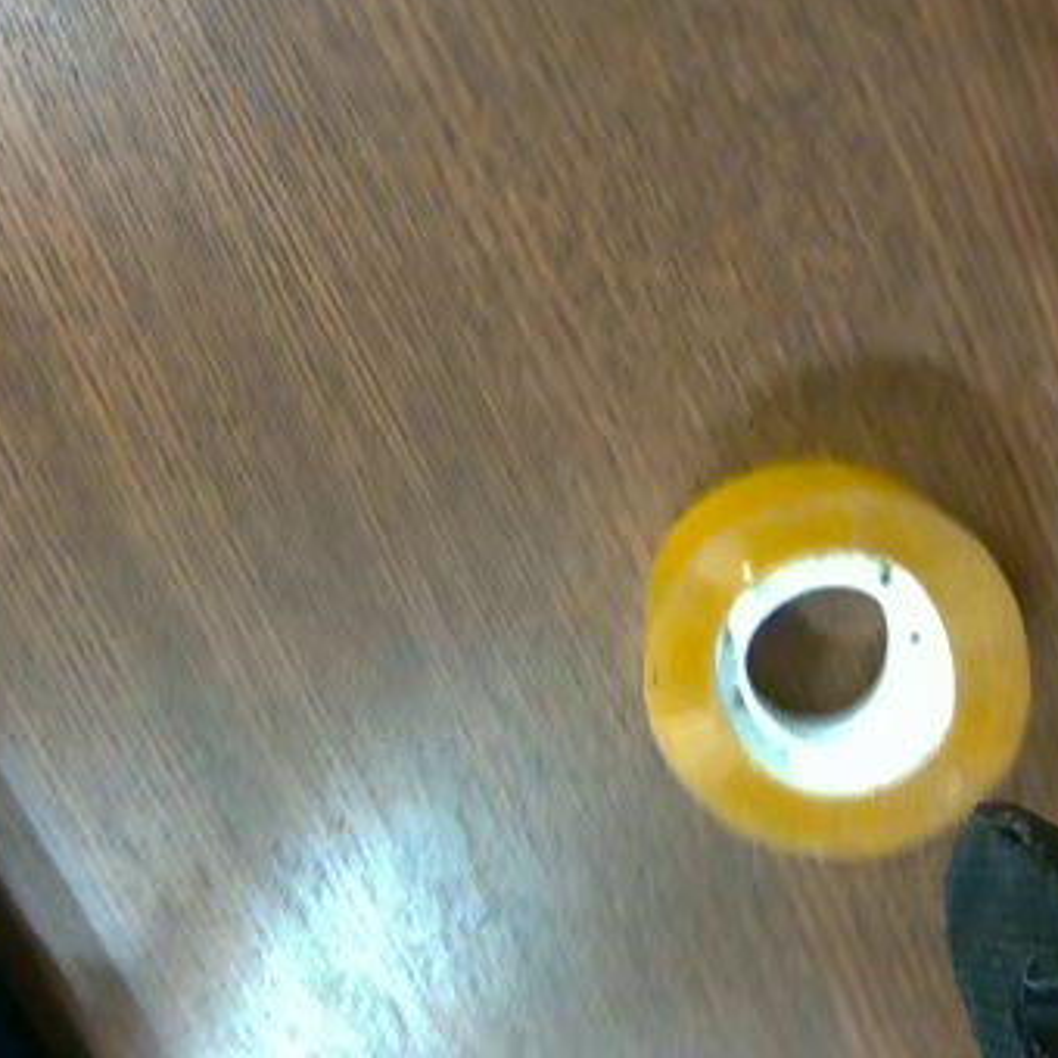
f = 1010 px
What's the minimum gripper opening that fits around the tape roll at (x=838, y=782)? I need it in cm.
5.3 cm
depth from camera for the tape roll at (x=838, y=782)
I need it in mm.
150 mm
